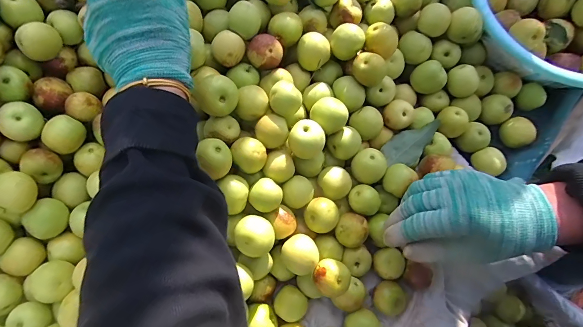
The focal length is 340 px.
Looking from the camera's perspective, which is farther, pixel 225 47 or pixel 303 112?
pixel 303 112

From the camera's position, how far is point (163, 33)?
25.3cm

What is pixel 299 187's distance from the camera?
14.11 inches

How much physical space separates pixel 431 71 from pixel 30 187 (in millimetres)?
438

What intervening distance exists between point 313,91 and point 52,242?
1.024 feet

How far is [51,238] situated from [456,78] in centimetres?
47.9

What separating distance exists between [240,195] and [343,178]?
0.11 meters

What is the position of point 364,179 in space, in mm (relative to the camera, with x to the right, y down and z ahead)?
(79, 18, 372)

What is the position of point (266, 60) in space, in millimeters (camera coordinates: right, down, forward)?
(-26, -105, 351)

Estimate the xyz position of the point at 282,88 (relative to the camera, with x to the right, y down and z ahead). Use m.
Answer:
(-0.009, -0.073, 0.333)

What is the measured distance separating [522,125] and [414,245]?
0.782 feet

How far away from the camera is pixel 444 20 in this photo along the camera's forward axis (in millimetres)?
392

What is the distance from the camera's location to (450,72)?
16.17 inches

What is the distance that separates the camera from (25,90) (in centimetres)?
34.2

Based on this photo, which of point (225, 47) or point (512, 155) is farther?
point (512, 155)

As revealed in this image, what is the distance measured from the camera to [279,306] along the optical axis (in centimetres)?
36.1

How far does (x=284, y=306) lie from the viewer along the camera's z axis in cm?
36.1

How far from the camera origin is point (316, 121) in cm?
35.4

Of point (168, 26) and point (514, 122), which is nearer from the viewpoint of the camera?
point (168, 26)

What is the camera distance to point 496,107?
42.3 centimetres

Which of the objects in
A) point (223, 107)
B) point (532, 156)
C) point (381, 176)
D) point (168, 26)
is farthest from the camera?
point (532, 156)

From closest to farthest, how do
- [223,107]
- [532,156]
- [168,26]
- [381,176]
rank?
[168,26] → [223,107] → [381,176] → [532,156]
